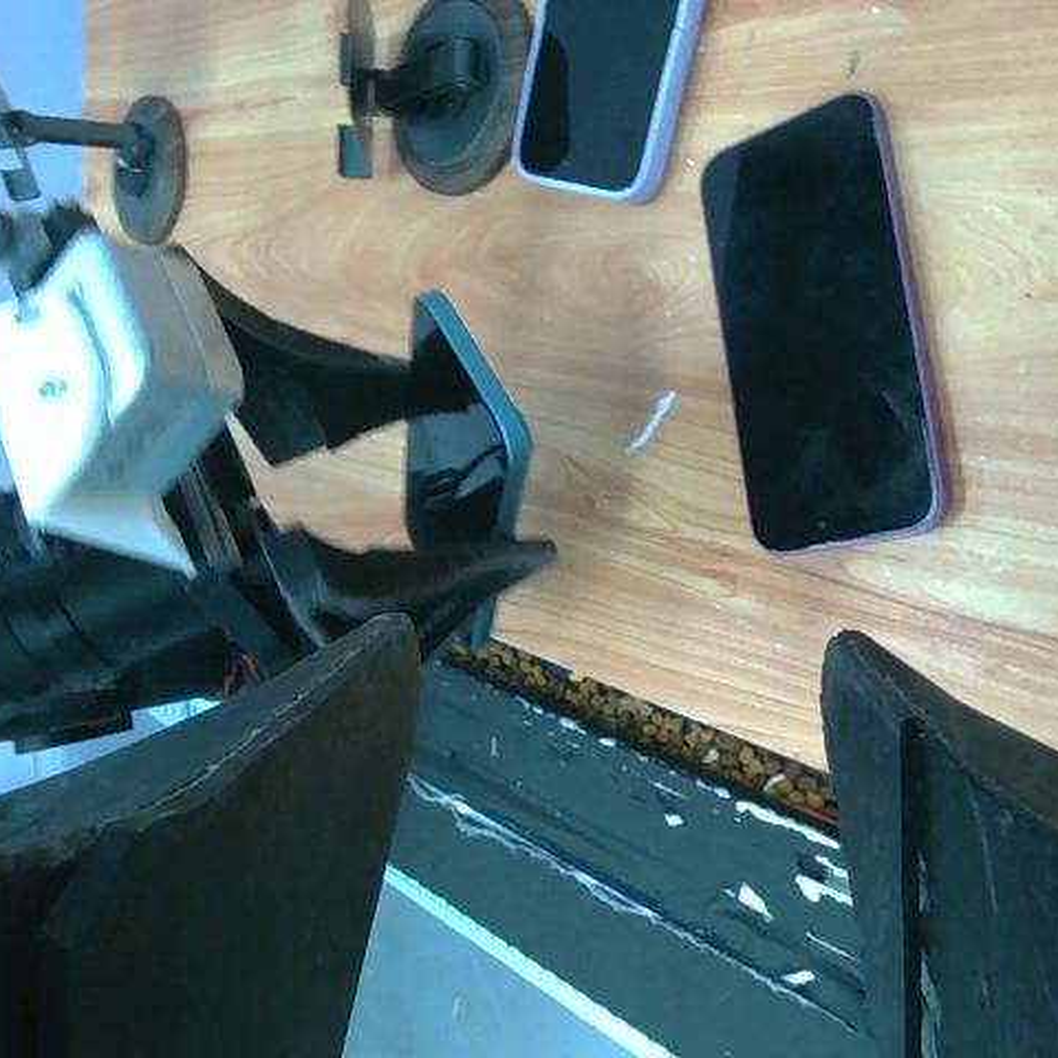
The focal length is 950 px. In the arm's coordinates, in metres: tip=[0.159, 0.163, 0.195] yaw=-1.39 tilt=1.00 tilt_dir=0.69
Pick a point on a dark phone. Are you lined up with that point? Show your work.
Dark phone: pixel (466, 441)
Where the gripper would land if lowered straight down: (995, 555)
Gap right in the image ~ -0.134 m
Gap up in the image ~ 0.037 m
Image right, in the arm's axes = (cos(yaw), sin(yaw)) = (cos(-1.39), sin(-1.39)) = (0.180, -0.984)
Image up, in the arm's axes = (-sin(yaw), cos(yaw)) = (0.984, 0.180)
Move = gap right * image right + gap up * image up = -0.134 * (0.180, -0.984) + 0.037 * (0.984, 0.180) = (0.012, 0.139) m
Goal = tip + move = (0.159, 0.163) + (0.012, 0.139) = (0.171, 0.302) m
Distance to move = sqrt(0.012**2 + 0.139**2) = 0.140 m
Lined up (within 0.02 m)? 0.140 >= 0.02, so no
